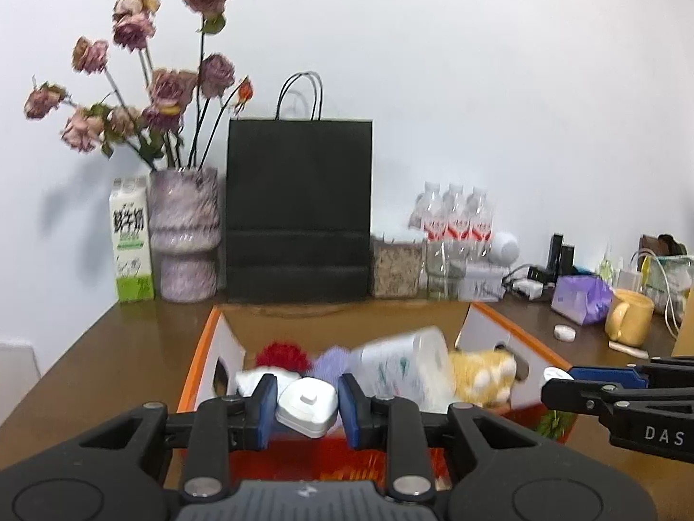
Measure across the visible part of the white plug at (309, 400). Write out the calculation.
Actual size ≈ 2.1 cm
Edges: (298, 432), (318, 379)
Apparent size = √((318 - 298)² + (432 - 379)²) = 57 px
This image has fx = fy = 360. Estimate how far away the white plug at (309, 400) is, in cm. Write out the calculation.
Distance = focal length × actual size / apparent size = 360 × 2.1 / 57 = 13.3 cm
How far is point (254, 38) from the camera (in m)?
0.597
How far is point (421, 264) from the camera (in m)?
0.669
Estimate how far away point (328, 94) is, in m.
0.654
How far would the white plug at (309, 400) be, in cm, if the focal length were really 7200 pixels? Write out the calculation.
Distance = focal length × actual size / apparent size = 7200 × 2.1 / 57 = 265.3 cm
